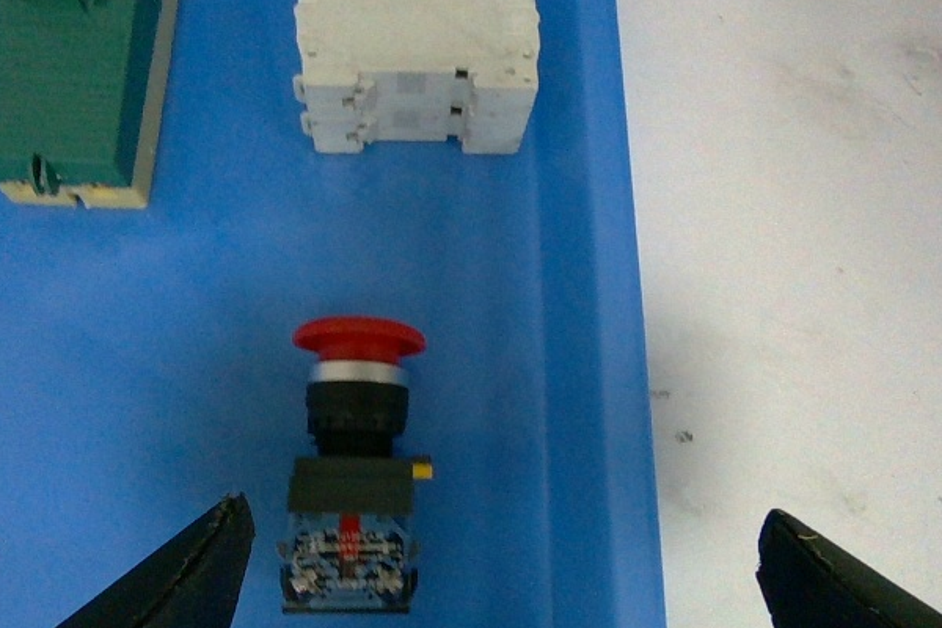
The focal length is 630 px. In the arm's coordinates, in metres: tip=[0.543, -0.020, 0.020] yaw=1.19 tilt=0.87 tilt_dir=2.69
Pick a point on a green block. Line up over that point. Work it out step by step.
Green block: at (65, 98)
Where the gripper would land: (439, 544)
Error right in the picture ≈ -0.113 m
Error up in the picture ≈ 0.119 m
Picture right, in the arm's axes = (cos(yaw), sin(yaw)) = (cos(1.19), sin(1.19)) = (0.372, 0.928)
Picture up, in the arm's axes = (-sin(yaw), cos(yaw)) = (-0.928, 0.372)
Move = error right × picture right + error up × picture up = -0.113 × (0.372, 0.928) + 0.119 × (-0.928, 0.372) = (-0.152, -0.061) m
New position = tip + move = (0.543, -0.020) + (-0.152, -0.061) = (0.391, -0.081) m
Distance to move = √((-0.152)² + (-0.061)²) = 0.164 m
Already lined up (within 0.02 m)? 0.164 ≥ 0.02, so no
